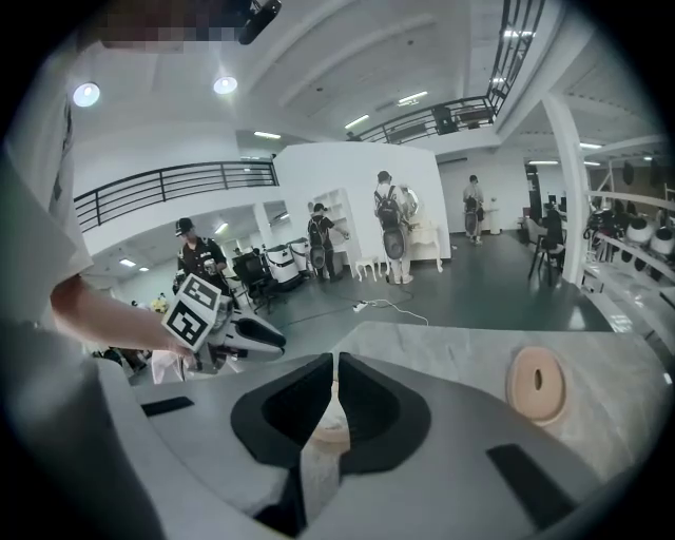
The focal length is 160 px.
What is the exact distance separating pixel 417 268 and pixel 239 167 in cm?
505.7

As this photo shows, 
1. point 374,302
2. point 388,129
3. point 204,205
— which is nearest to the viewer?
point 374,302

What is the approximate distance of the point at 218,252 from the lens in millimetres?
1668

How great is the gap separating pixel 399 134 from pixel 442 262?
3.67 meters

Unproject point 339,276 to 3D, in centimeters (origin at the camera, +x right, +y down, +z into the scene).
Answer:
(2.6, 8.7, 355.3)

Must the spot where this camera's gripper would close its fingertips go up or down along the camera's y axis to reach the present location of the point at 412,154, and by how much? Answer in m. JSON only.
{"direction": "up", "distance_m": 2.178}

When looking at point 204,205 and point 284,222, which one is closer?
point 204,205

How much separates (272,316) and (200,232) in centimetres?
381.0

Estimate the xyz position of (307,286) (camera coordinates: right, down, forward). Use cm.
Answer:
(-69.3, 30.5, 357.9)

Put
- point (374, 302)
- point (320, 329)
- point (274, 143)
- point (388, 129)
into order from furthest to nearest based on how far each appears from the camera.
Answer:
point (274, 143)
point (388, 129)
point (374, 302)
point (320, 329)

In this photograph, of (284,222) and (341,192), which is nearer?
(341,192)

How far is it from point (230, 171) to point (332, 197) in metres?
2.86

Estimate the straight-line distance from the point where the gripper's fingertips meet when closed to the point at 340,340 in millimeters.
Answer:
1706

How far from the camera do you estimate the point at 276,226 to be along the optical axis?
6.90 meters

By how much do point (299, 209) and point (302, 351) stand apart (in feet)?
12.00

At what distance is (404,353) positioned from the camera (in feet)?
1.47

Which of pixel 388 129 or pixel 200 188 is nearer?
pixel 200 188

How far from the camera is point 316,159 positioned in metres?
3.23

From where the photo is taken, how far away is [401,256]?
89.13 inches

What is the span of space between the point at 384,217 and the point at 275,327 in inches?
89.01

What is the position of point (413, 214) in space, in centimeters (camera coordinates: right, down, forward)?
(143.4, -110.3, 274.3)

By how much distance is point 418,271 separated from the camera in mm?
2764

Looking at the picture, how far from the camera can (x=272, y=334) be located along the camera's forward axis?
0.28 metres

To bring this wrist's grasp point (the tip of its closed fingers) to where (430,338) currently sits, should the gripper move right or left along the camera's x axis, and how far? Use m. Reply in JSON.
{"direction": "right", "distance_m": 0.319}

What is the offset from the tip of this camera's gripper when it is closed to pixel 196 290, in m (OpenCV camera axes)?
(-0.204, -0.027, 0.085)

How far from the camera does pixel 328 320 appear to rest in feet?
6.88

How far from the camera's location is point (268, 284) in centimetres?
289.4
